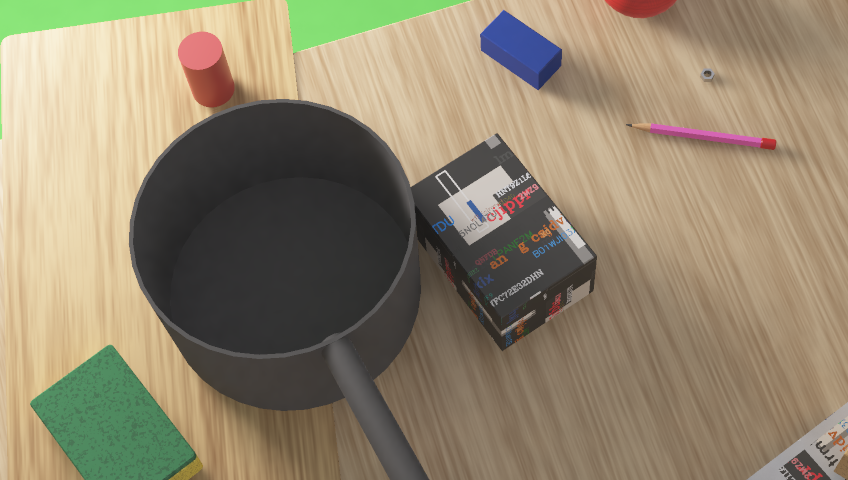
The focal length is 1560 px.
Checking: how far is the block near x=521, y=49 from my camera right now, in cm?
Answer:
123.7cm
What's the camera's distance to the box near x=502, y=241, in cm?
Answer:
112.4cm
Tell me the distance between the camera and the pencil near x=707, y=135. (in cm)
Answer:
121.6cm
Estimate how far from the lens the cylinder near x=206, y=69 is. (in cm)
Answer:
120.9cm
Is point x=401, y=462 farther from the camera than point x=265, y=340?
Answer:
nope
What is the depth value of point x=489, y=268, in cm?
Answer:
111.6cm
